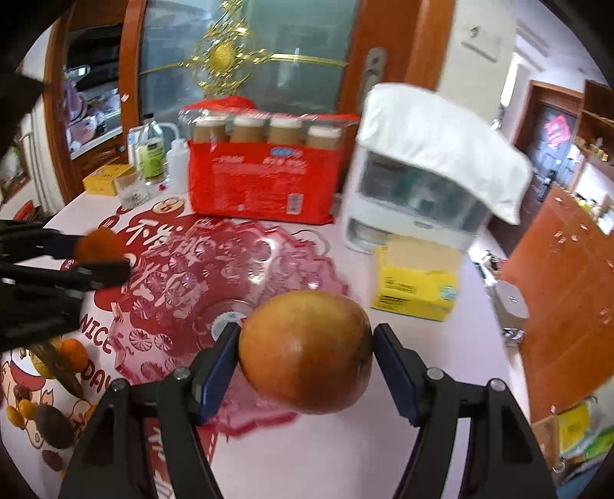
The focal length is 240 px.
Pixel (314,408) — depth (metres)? 0.093
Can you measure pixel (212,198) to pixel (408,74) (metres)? 0.449
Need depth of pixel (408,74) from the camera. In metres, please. 0.309
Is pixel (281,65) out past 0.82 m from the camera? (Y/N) N
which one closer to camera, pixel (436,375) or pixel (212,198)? pixel (436,375)
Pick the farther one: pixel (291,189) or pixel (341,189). pixel (341,189)
